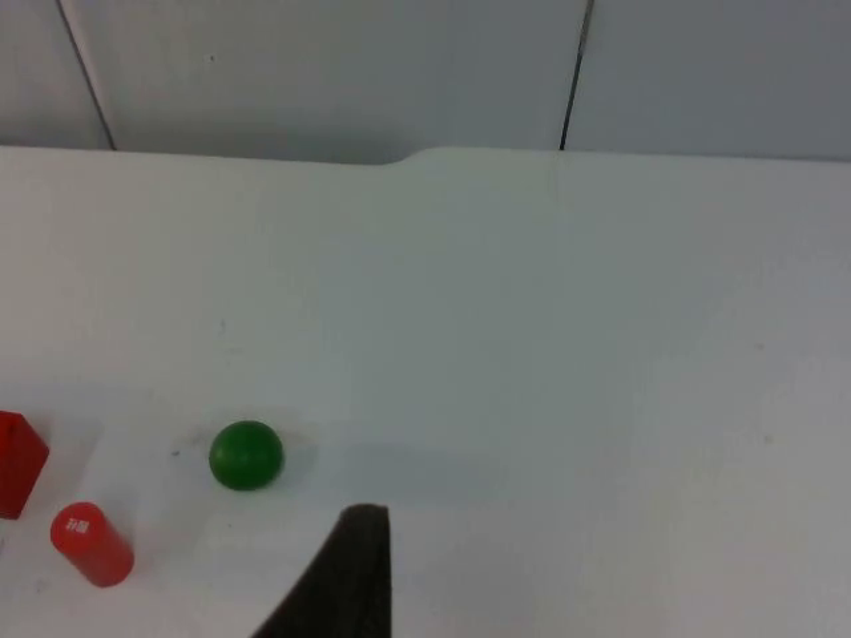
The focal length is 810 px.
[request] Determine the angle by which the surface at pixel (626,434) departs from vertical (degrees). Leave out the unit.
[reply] 90
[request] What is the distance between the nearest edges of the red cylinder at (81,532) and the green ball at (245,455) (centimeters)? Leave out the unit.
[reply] 6.0
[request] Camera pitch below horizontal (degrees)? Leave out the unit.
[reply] 53
